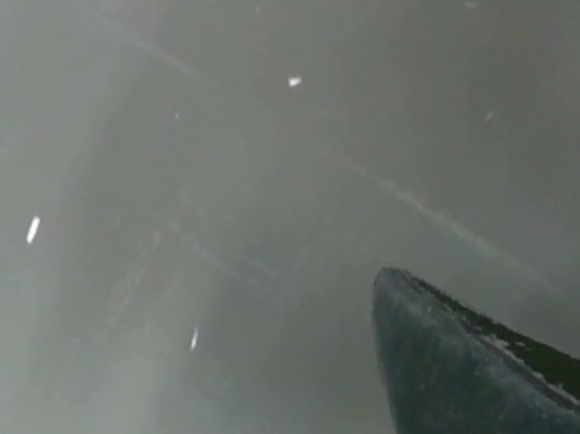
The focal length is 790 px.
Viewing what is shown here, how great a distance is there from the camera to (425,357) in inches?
5.08

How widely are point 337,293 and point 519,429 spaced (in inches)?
3.83

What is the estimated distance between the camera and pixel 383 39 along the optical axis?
0.638 feet

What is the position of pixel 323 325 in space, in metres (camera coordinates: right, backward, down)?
(0.007, -0.195, 0.026)

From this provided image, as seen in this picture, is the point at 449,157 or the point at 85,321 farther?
the point at 85,321

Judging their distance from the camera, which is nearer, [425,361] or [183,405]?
[425,361]

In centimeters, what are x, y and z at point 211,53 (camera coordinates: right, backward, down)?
(-2.1, -21.0, -4.4)

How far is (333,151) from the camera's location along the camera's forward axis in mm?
197

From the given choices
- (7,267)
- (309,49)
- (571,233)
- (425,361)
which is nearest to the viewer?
(425,361)

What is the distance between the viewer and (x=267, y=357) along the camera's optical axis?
0.200 meters

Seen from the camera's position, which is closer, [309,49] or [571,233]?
[571,233]

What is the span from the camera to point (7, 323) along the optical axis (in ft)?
0.748

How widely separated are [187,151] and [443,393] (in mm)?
111

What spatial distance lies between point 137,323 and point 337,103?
0.080m

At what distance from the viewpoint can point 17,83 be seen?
9.13 inches

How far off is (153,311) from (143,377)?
0.059 ft

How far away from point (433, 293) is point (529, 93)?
0.068m

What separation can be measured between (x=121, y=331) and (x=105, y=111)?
0.206 ft

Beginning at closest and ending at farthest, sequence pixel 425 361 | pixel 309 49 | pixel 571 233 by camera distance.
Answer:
1. pixel 425 361
2. pixel 571 233
3. pixel 309 49

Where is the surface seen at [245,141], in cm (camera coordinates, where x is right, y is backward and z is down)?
(-1.2, -20.5, -2.0)

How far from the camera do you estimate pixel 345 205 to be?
0.196 m

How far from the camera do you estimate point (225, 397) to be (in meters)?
0.203

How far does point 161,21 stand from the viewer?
0.216m
